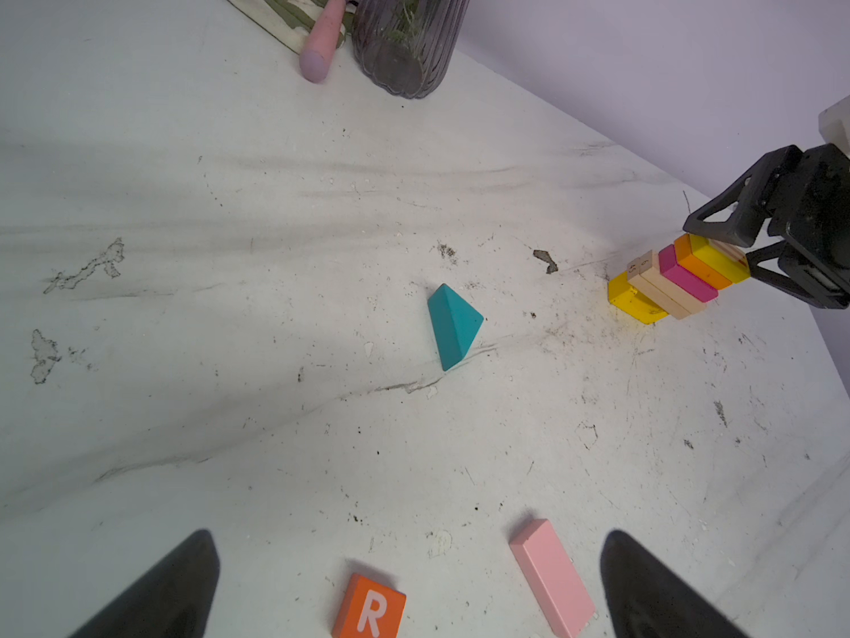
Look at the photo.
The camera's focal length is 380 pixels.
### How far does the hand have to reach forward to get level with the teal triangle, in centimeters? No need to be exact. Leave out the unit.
19

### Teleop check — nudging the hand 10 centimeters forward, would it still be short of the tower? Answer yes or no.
yes

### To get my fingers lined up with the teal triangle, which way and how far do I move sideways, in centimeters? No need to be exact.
3 right

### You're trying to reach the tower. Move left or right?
right

